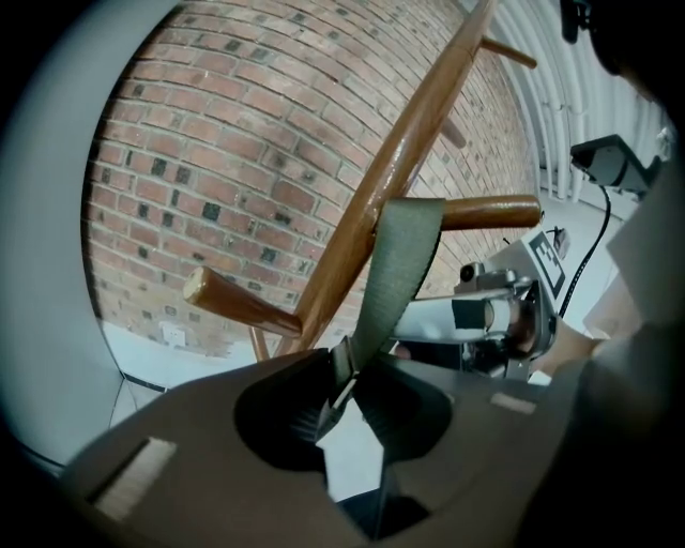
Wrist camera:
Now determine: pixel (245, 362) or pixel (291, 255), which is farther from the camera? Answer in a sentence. Of pixel (245, 362) and pixel (291, 255), the one with the larger depth is pixel (245, 362).
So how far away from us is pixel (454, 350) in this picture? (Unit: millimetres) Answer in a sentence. Relative to the camera, pixel (454, 350) sits at a depth of 127 mm.
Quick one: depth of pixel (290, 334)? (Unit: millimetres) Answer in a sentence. Pixel (290, 334) has a depth from the camera of 126 mm.
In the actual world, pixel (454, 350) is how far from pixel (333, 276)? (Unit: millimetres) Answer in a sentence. Between pixel (454, 350) and pixel (333, 276), the distance is 135 mm.
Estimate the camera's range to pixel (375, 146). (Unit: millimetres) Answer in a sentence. The distance from the camera to pixel (375, 146) is 377 mm.
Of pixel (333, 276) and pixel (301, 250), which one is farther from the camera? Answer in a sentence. Of pixel (301, 250) and pixel (333, 276), the more distant from the viewpoint is pixel (301, 250).
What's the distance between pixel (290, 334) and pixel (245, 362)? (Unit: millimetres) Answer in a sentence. The Euclidean distance from pixel (290, 334) to pixel (245, 362) measures 669 mm.
